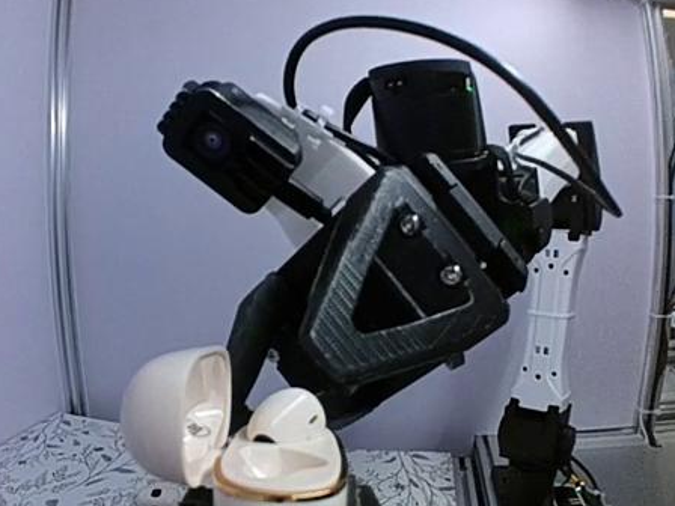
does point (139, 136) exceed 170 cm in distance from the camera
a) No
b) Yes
a)
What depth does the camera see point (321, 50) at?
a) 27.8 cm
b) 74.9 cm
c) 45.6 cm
b)
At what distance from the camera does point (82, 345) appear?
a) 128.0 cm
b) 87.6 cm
b)
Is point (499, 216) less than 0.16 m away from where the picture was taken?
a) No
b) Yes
a)
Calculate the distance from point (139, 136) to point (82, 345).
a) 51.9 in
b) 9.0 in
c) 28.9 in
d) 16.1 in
d)
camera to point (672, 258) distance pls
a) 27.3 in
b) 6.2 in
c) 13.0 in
a)
